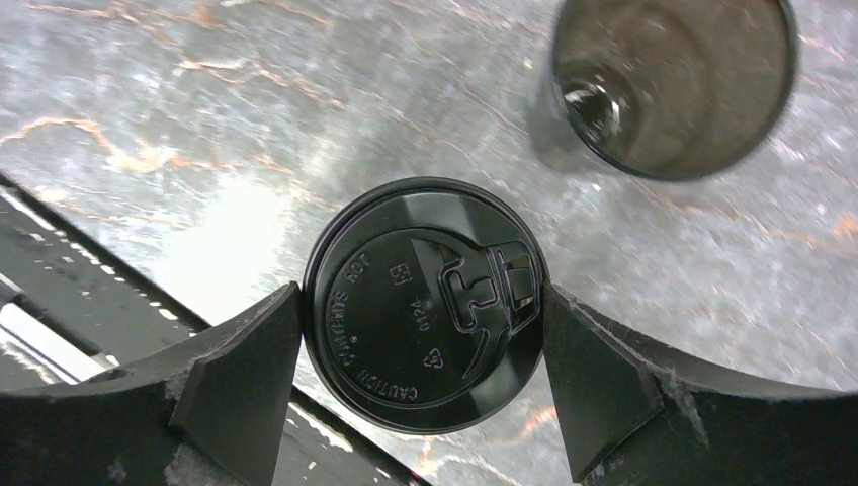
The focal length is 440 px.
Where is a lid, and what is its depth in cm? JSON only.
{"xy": [424, 277], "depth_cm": 14.4}
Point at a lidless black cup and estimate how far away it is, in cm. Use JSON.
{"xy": [657, 101], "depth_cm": 22.7}
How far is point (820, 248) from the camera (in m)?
0.254
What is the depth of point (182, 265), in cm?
24.4
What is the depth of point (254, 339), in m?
0.103
